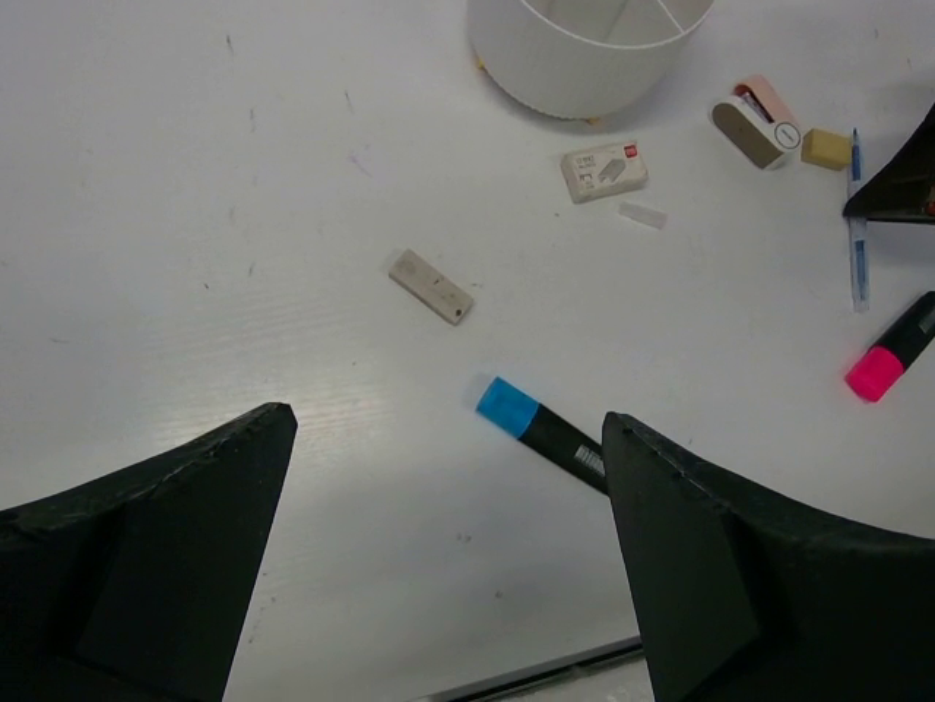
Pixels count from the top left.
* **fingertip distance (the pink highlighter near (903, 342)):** 16.1 inches
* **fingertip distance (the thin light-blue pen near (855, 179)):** 17.6 inches
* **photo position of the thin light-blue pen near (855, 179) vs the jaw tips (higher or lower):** higher
